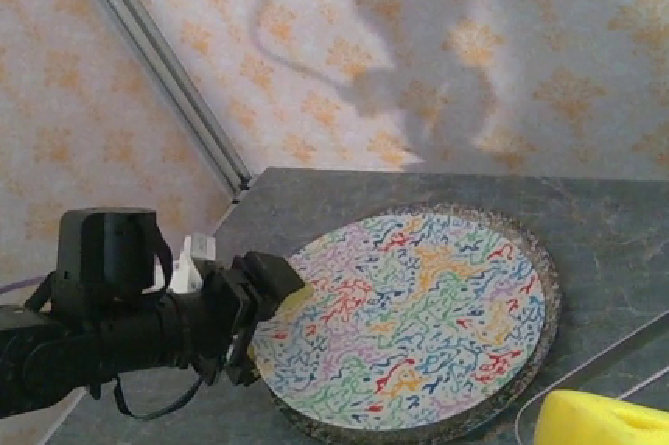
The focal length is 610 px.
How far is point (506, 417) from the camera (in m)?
0.446
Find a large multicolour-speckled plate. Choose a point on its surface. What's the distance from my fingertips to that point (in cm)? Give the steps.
Where the fingertips would meet: at (249, 421), depth ≈ 9.3 cm
Large multicolour-speckled plate: at (422, 330), depth ≈ 50.9 cm
Forward = object depth − fingertip depth = 50.9 − 9.3 = 41.6 cm
Right of the fingertips ≈ 14.6 cm
Down from the fingertips ≈ 8.1 cm
Total distance = √(forward² + right² + down²) = √(41.6² + 14.6² + 8.1²) = 44.8 cm
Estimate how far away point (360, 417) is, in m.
0.472
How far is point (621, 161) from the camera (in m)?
0.547
